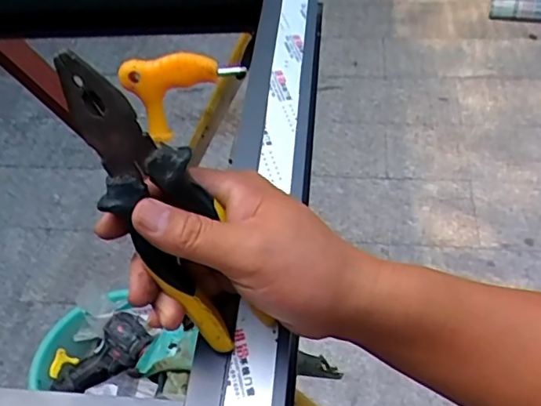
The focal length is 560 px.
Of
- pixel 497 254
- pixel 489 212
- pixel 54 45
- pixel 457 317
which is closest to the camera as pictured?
pixel 457 317

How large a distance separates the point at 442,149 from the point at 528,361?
8.258ft

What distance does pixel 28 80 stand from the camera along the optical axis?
3.840 feet

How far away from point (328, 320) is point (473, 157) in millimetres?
2596

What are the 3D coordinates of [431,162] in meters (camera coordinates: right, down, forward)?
(0.744, -0.186, 2.570)

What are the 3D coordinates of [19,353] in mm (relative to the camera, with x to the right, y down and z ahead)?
(-796, 476, 1763)

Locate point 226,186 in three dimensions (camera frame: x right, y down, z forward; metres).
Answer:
(-0.026, -0.010, 0.331)

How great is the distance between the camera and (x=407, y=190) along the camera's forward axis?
232.5 centimetres

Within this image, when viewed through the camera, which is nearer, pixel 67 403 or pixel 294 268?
pixel 294 268

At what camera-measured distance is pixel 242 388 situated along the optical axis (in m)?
0.35

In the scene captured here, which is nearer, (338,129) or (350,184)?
(350,184)

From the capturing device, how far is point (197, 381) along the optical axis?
35.3cm

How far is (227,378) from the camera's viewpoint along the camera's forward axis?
0.35 metres

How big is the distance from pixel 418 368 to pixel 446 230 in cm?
183.5

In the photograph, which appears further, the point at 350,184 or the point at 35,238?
the point at 350,184

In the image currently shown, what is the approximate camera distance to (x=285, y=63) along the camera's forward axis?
573mm

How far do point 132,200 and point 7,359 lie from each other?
170.6 centimetres

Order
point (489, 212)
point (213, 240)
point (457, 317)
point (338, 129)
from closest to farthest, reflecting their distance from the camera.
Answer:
point (213, 240), point (457, 317), point (489, 212), point (338, 129)

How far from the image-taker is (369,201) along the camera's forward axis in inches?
88.93

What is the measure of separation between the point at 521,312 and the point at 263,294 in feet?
0.57

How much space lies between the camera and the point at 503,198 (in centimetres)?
233.3

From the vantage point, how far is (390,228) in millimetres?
2131

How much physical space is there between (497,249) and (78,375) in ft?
5.09
